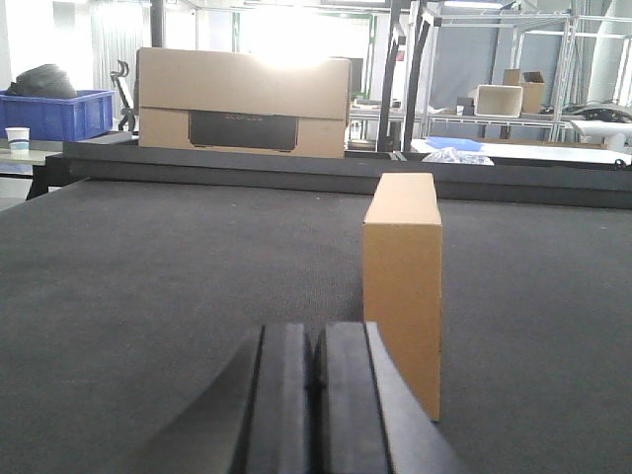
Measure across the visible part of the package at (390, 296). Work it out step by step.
Real size: about 5.3 cm
Endpoints: (363, 296), (441, 296)
Size in pixels = 441 - 363 = 78 px
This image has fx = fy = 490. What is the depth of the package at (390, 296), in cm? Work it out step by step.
Distance from the camera = focal length * real size / size in pixels = 490 * 5.3 / 78 = 33.3 cm
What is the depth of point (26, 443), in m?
0.325
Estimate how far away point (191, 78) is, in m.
1.094
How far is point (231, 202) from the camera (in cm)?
98.0
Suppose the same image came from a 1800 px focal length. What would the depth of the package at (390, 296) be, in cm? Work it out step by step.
Distance from the camera = focal length * real size / size in pixels = 1800 * 5.3 / 78 = 122.3 cm
